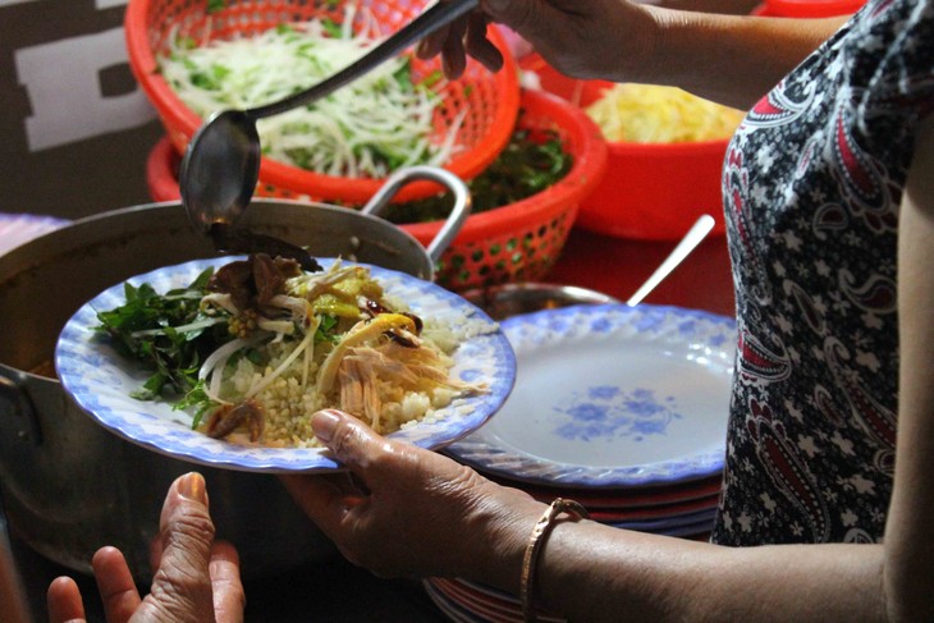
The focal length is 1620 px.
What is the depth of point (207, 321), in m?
0.864
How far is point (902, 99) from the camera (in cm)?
64.7
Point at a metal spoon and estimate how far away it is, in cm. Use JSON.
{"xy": [674, 257], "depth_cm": 105.6}
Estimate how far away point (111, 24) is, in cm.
126.8
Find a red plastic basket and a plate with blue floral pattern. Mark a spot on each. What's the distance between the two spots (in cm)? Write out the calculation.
Red plastic basket: at (493, 229), depth: about 105.5 cm
Plate with blue floral pattern: at (174, 426), depth: about 79.1 cm
Difference in the image plane: about 19.3 cm
Depth difference = 105.5 - 79.1 = 26.4 cm
Total distance = sqrt(difference in the image plane^2 + depth difference^2) = sqrt(19.3^2 + 26.4^2) = 32.7 cm
